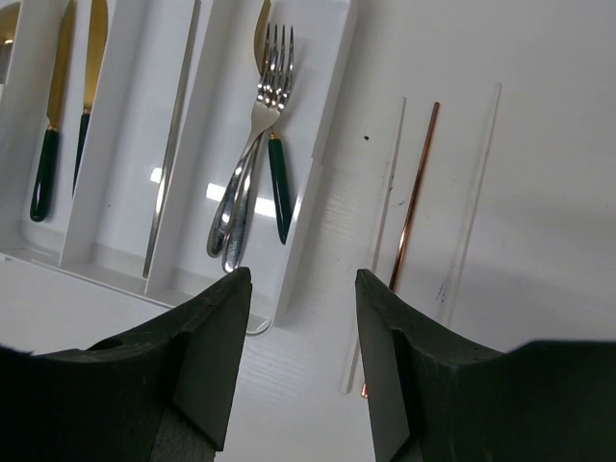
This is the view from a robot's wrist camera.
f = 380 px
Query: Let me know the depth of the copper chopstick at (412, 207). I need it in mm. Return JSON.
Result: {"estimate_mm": 283}
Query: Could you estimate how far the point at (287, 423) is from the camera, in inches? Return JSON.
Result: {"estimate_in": 12.0}
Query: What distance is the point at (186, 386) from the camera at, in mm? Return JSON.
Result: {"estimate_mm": 78}
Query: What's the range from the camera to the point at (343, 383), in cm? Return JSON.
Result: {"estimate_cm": 29.6}
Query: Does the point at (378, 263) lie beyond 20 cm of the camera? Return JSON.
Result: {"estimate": true}
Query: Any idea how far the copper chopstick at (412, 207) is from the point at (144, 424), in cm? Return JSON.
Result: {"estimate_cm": 24.7}
